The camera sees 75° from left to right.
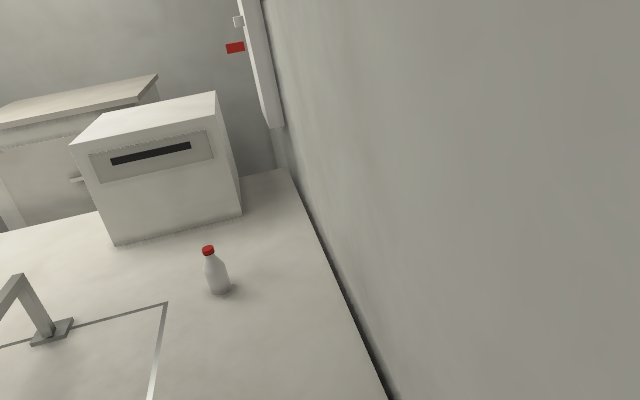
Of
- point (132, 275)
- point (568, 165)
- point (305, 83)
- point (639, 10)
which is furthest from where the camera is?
point (132, 275)

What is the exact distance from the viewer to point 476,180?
348 mm

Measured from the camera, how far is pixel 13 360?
3.933 ft

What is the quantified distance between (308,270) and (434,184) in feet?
3.184

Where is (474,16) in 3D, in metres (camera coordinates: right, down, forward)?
(0.110, -0.131, 0.296)

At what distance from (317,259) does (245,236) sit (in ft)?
1.185

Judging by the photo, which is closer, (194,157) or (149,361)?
(149,361)

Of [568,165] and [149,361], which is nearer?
[568,165]

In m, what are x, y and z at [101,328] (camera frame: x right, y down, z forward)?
(-0.667, 0.392, 1.264)

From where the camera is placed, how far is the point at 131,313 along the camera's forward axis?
4.284 ft

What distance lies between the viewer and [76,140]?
155.8cm

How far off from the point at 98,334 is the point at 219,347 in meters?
0.413

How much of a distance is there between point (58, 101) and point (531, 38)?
2.689 meters

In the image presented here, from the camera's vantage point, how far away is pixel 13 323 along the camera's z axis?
4.454ft

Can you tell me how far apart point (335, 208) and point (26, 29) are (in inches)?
113.45

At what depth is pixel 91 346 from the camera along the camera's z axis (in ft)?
3.934

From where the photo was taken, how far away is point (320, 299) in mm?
1223

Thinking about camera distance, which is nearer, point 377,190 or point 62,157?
point 377,190

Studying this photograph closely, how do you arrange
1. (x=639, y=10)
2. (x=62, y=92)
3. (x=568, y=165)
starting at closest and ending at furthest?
(x=639, y=10)
(x=568, y=165)
(x=62, y=92)

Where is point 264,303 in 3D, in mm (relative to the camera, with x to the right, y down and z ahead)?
(-167, 311, 1247)

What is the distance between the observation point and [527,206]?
0.948 ft

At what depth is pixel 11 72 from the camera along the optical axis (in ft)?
9.422

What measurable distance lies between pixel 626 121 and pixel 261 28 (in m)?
1.636
